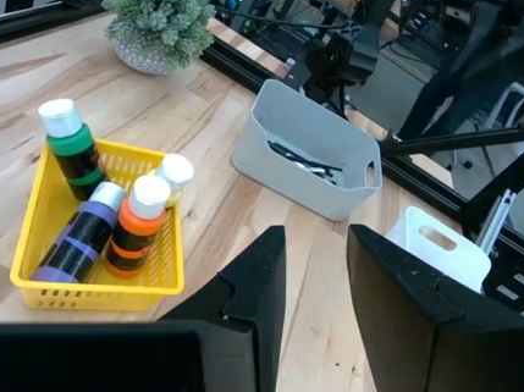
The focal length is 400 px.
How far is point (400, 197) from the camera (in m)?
0.70
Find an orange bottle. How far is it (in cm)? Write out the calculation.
Pixel: (143, 214)
Edge pixels: (118, 218), (155, 234)
Size in the image = sqrt((155 - 118)**2 + (234 - 218)**2) = 40 px
Physical size ~ 3.0 cm
Distance = focal length * physical size / size in the image = 400 * 3.0 / 40 = 30.0 cm
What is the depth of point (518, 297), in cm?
77.2
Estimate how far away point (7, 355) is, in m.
0.04
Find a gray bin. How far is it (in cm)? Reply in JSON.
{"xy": [290, 121], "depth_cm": 60.8}
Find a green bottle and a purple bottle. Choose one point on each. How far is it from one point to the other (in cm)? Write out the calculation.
Green bottle: at (70, 137), depth ~ 31.9 cm
Purple bottle: at (70, 259), depth ~ 29.0 cm
Gap across the image ~ 9.4 cm
Depth gap = 31.9 - 29.0 = 2.9 cm
Straight-line distance = sqrt(gap across the image**2 + depth gap**2) = sqrt(9.4**2 + 2.9**2) = 9.8 cm
